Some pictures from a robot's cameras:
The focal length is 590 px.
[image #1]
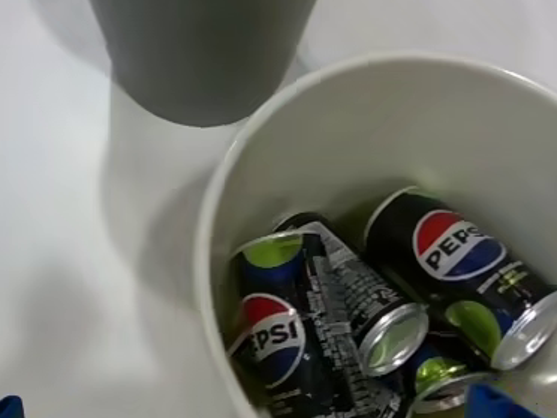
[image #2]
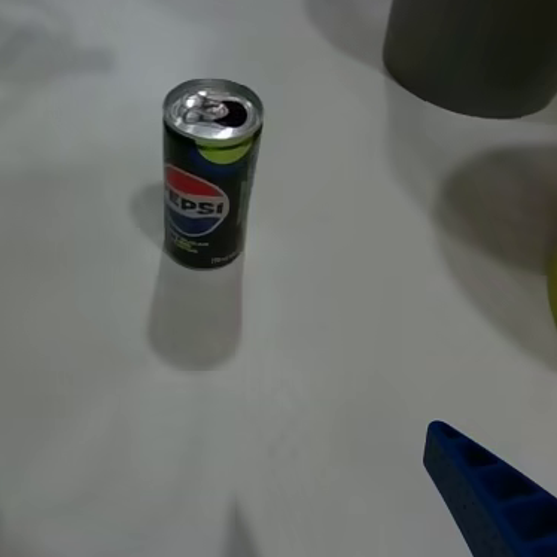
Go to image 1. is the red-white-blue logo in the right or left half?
right
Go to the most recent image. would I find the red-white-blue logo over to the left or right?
left
